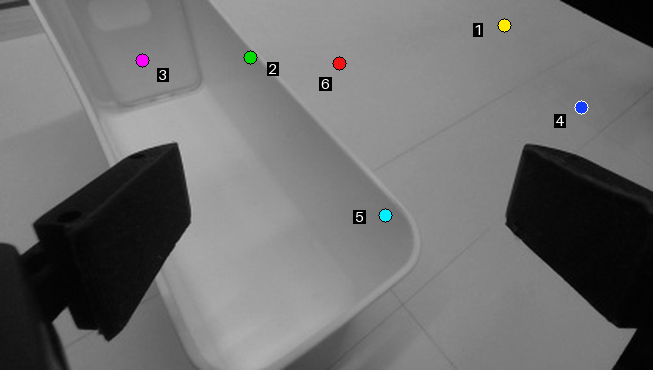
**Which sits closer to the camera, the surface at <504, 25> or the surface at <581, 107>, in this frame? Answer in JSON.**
{"answer": "surface at <581, 107>"}

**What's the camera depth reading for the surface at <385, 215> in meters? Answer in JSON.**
{"answer_m": 0.154}

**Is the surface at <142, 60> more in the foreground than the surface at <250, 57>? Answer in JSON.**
{"answer": false}

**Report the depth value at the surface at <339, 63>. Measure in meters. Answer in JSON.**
{"answer_m": 0.357}

